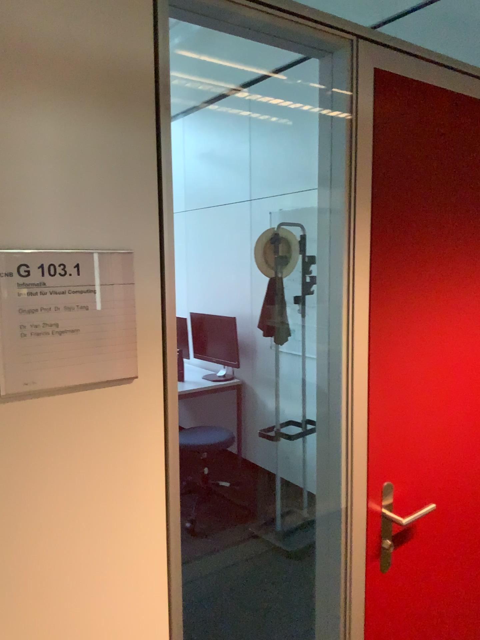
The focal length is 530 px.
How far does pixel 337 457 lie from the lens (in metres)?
1.25

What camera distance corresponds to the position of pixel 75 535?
86 cm

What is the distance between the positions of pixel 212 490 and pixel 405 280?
201 cm

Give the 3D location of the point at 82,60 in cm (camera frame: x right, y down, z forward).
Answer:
(-24, -38, 80)

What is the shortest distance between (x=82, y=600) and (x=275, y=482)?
10.7ft

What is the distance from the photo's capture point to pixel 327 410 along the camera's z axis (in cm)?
125

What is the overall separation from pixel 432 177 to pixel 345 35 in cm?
40

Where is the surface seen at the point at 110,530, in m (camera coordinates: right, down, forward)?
(-0.22, 0.36, 0.89)

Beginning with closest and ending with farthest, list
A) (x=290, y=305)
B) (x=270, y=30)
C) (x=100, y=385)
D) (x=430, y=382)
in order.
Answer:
(x=100, y=385)
(x=270, y=30)
(x=430, y=382)
(x=290, y=305)

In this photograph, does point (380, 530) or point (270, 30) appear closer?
point (270, 30)

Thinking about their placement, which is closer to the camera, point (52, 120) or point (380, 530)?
point (52, 120)

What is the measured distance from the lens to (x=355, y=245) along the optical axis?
1.18m

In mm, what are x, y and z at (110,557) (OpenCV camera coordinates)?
(-217, 412, 895)

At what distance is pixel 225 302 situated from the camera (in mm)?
4508

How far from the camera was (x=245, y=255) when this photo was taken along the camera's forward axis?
167 inches

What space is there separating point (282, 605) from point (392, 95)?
2367mm

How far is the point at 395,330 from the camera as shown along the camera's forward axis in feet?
4.19

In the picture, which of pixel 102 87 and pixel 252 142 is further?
pixel 252 142

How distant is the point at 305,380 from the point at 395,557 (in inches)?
93.5

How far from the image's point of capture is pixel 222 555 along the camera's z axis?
3.02 meters

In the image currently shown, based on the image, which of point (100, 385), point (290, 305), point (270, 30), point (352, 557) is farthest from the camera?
point (290, 305)

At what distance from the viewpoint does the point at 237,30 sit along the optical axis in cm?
102

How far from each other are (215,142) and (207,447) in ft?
8.42
